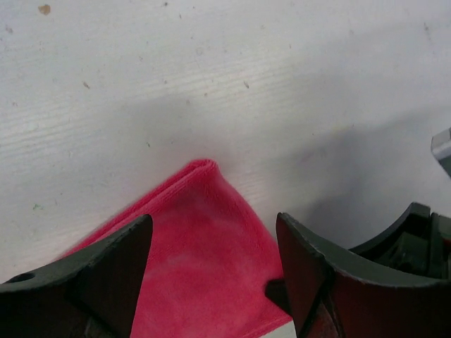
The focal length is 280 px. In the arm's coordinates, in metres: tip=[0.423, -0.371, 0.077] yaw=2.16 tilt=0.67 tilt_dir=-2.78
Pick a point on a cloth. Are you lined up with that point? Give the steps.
Cloth: at (213, 256)
Where the gripper would land if it went straight down: (205, 192)
Gap right in the image ≈ 0.006 m
Gap up in the image ≈ -0.051 m
Image right, in the arm's axes = (cos(yaw), sin(yaw)) = (cos(2.16), sin(2.16)) = (-0.556, 0.831)
Image up, in the arm's axes = (-sin(yaw), cos(yaw)) = (-0.831, -0.556)
Move = gap right × image right + gap up × image up = 0.006 × (-0.556, 0.831) + (-0.051) × (-0.831, -0.556) = (0.039, 0.033) m
Goal = tip + move = (0.423, -0.371) + (0.039, 0.033) = (0.462, -0.338) m
Distance to move = √(0.039² + 0.033²) = 0.051 m
Lined up (within 0.02 m)? 0.051 ≥ 0.02, so no
